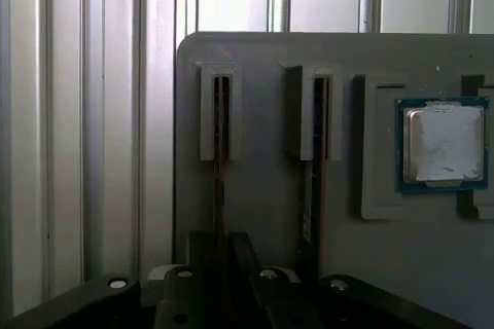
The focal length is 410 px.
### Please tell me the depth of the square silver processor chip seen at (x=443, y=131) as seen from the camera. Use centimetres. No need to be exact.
16 cm.

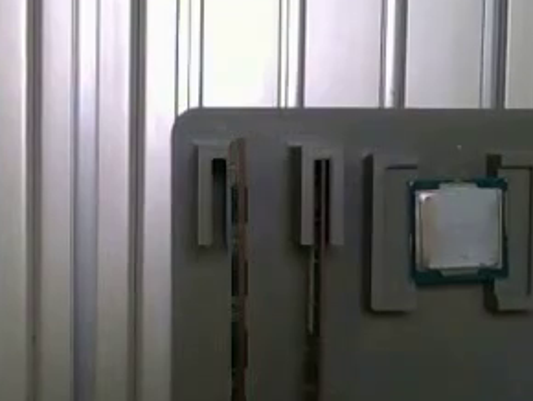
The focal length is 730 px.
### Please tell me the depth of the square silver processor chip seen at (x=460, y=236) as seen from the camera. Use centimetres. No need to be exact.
26 cm.

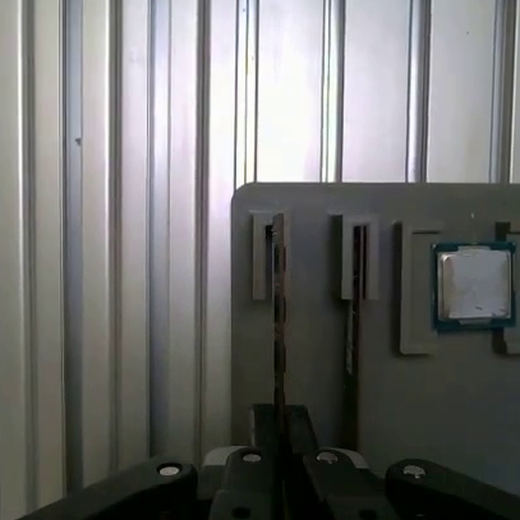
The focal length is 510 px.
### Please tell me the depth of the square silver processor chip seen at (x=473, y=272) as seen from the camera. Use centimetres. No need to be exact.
22 cm.

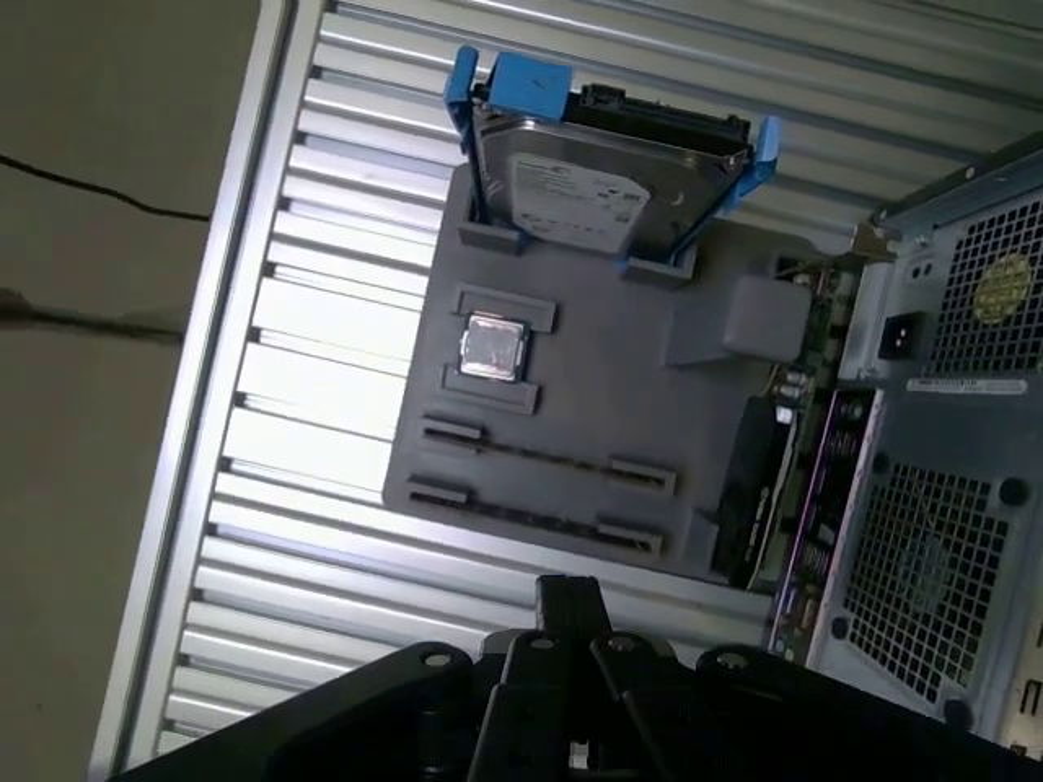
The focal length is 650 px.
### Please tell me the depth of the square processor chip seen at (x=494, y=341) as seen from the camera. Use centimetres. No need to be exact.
36 cm.

